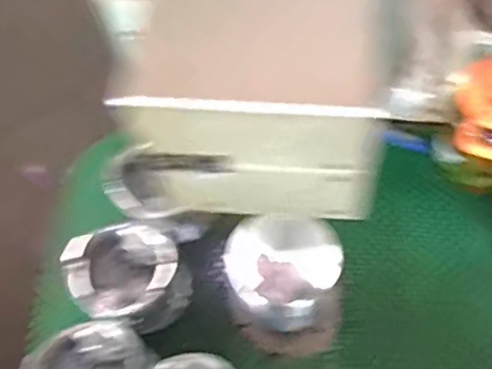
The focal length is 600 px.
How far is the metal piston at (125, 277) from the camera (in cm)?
59.0
